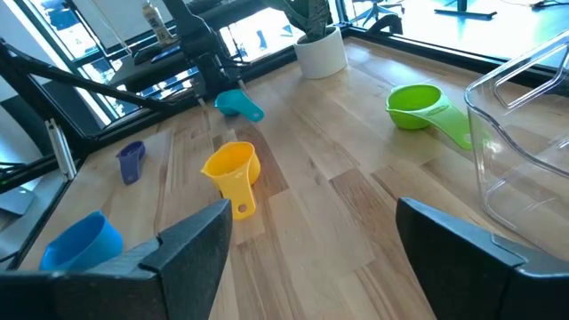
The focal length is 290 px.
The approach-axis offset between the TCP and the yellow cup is 21.0 cm.
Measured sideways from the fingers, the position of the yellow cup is 7.7 cm to the left.
